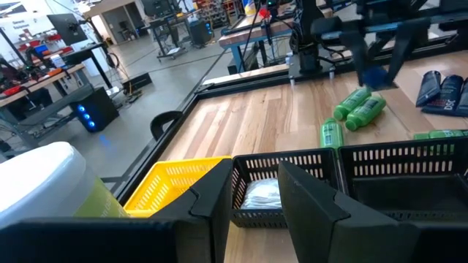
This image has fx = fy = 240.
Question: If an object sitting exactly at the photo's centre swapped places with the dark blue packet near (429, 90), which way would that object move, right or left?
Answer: Right

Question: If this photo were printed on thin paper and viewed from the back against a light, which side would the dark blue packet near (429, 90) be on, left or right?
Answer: Left

